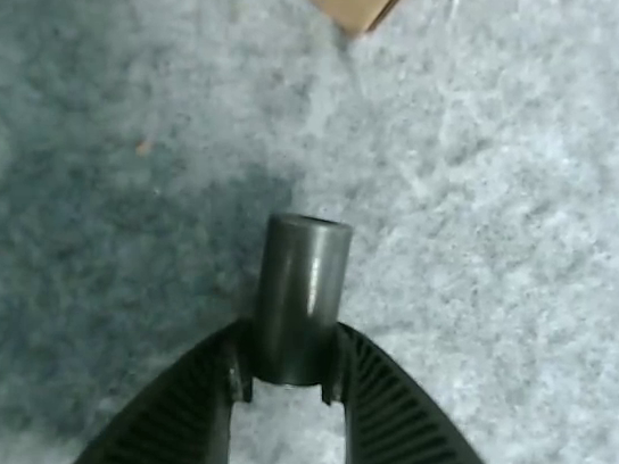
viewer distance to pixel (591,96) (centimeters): 17.4
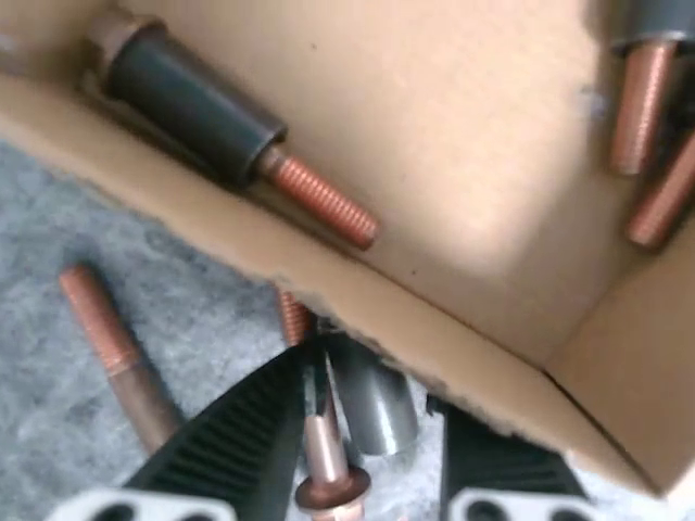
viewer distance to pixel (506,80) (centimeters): 12.3
